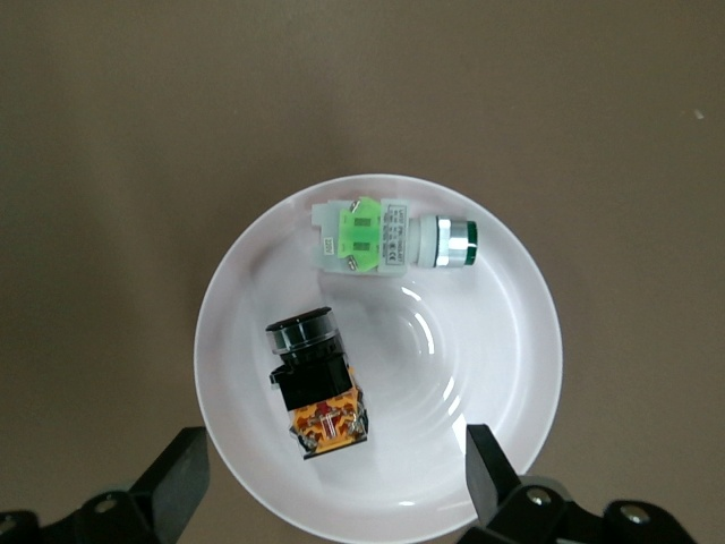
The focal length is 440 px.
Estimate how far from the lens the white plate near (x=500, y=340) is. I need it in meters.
0.232

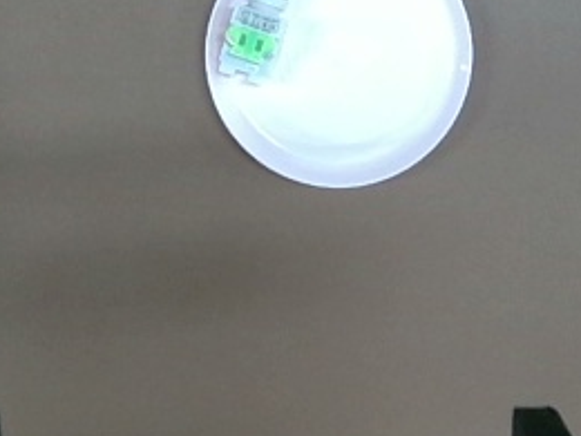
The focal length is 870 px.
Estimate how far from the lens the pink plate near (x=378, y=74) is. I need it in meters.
0.603

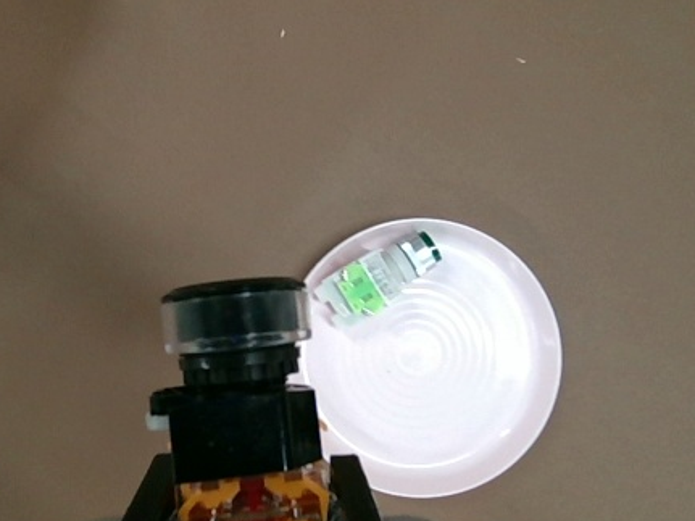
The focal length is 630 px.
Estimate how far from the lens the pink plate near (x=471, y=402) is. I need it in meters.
0.432

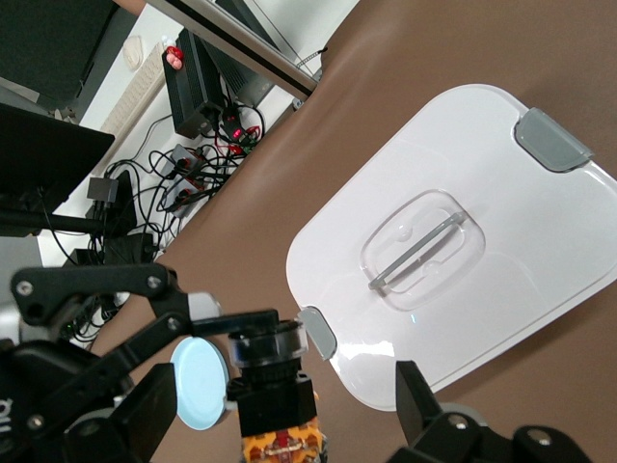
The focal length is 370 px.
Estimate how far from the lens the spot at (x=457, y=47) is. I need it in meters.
0.537

